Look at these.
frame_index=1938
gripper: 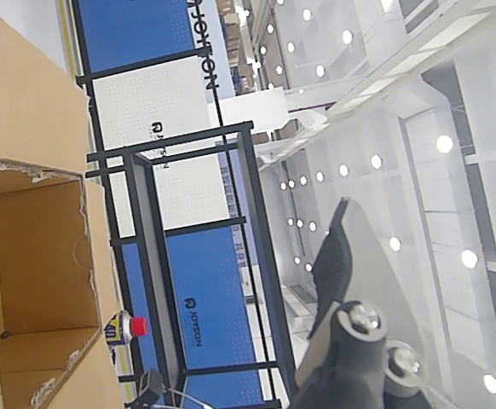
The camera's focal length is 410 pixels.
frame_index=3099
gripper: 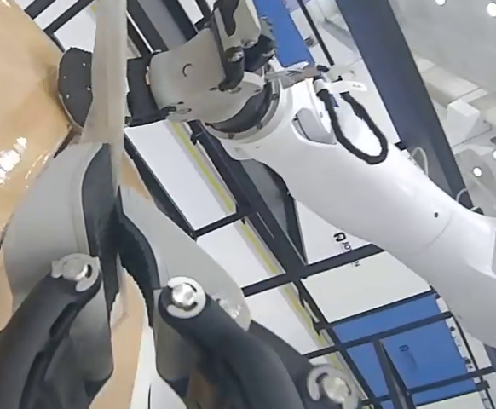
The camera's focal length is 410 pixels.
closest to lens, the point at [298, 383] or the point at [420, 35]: the point at [298, 383]
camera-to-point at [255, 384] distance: 0.07 m
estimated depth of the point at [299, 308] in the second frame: 3.60 m
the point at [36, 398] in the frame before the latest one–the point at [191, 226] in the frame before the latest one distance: 3.00 m
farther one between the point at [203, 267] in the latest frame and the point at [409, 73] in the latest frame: the point at [409, 73] in the latest frame
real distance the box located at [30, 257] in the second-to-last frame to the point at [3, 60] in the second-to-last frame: 0.35 m
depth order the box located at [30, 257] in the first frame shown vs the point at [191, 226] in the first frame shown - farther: the point at [191, 226] in the first frame shown
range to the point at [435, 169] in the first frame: 5.19 m
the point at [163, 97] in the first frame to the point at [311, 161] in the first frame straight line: 3.63 m
